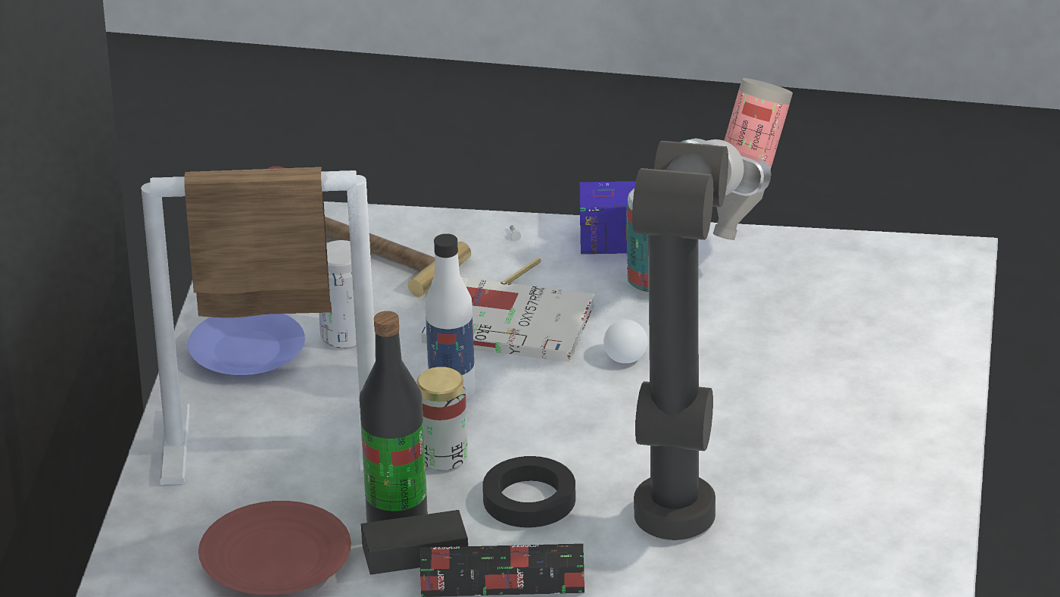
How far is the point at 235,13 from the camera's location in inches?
299.14

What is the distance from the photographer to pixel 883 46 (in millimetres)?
7353

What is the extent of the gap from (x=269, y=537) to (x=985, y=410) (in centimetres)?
93.5

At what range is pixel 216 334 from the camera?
16.815ft

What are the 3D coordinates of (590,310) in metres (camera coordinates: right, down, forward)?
(0.081, 0.016, 5.163)

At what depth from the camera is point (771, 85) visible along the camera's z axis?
5120 millimetres

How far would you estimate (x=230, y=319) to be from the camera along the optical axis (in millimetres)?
5145

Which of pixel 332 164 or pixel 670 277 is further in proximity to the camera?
pixel 332 164

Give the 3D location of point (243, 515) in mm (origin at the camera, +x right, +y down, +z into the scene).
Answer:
(-354, 268, 4787)

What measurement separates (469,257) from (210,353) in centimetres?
40.0

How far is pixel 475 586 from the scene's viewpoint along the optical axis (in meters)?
4.660

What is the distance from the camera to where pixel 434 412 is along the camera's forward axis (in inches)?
189.82

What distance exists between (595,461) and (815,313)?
1.429 feet

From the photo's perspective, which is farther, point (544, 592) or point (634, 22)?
point (634, 22)

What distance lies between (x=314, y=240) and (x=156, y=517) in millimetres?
404

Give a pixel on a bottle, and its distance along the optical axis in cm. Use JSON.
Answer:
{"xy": [450, 315], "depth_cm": 492.3}

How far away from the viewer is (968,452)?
4.883 meters

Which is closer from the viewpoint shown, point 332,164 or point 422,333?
point 422,333
